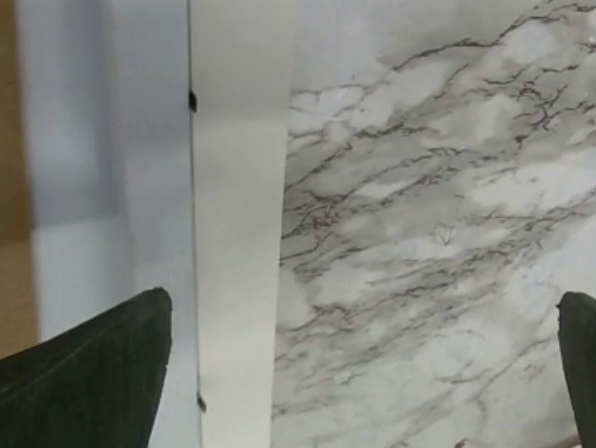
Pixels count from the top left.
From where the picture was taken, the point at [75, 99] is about 157 mm away.
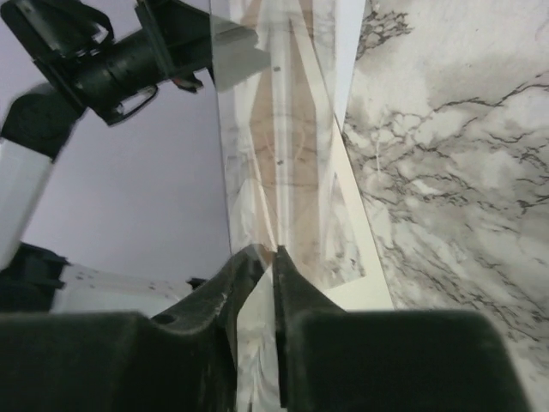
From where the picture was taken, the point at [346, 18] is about 232 mm away.
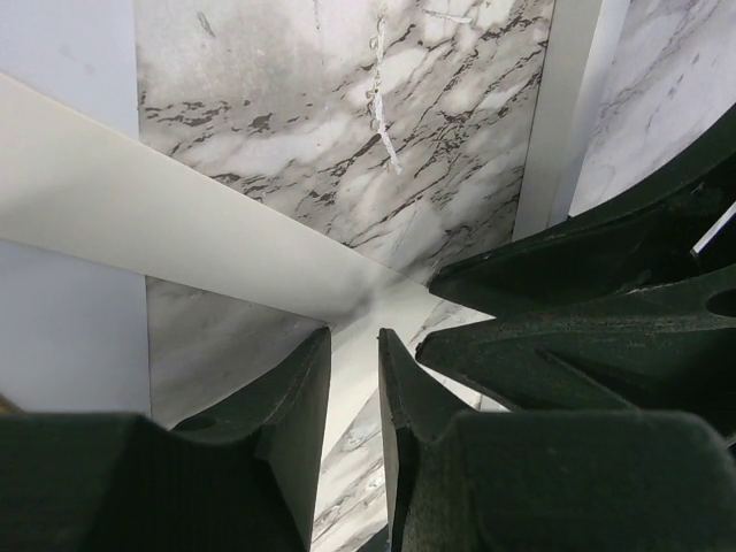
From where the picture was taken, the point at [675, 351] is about 119 mm away.
